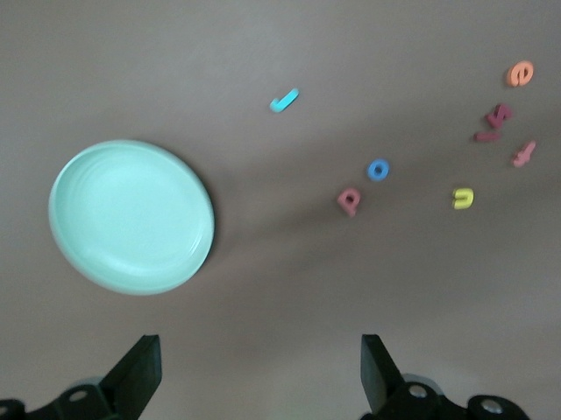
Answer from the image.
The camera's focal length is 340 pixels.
Query: How long is a straight line from the fingertips to the green plate at pixel (x=131, y=216)?
(A) 68.9 centimetres
(B) 33.1 centimetres
(C) 15.9 centimetres
(D) 7.7 centimetres
Result: B
